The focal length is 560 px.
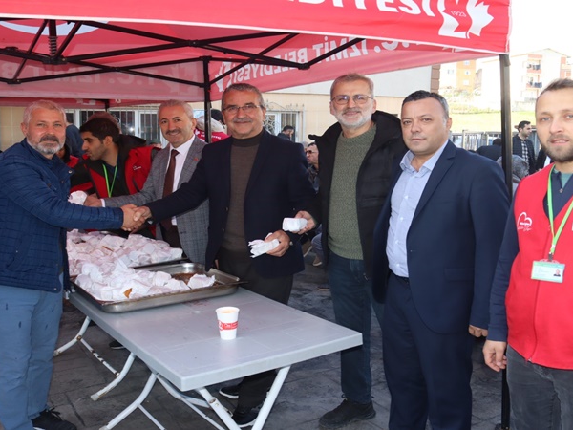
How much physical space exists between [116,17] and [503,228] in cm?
171

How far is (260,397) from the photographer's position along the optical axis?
3.17 metres

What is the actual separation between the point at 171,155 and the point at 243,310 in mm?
1736

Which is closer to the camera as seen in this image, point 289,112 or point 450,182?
point 450,182

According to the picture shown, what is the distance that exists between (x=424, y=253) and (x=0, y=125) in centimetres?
1361

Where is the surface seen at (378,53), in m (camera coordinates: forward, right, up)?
(3.79, 0.63, 1.11)

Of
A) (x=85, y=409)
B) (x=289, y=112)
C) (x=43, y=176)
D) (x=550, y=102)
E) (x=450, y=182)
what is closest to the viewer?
(x=550, y=102)

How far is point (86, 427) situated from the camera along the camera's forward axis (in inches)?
129

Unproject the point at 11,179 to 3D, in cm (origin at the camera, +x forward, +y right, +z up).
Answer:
(268, -129, 17)

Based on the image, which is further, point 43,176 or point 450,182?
point 43,176

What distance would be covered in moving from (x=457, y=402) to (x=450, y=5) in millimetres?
1799

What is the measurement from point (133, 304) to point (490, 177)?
1.66m

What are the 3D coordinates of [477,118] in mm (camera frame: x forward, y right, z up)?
(38061, 13250, 6678)

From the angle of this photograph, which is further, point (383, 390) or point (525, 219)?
point (383, 390)

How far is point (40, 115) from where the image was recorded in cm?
286

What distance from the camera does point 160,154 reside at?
4.11 metres

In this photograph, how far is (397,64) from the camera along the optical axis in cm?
373

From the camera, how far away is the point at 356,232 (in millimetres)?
2942

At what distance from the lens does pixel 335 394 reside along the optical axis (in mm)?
3676

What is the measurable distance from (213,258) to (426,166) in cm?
140

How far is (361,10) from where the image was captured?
2.35m

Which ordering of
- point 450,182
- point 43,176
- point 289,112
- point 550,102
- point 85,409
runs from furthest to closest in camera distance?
point 289,112 > point 85,409 > point 43,176 > point 450,182 > point 550,102

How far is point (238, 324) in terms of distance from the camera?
7.81 feet
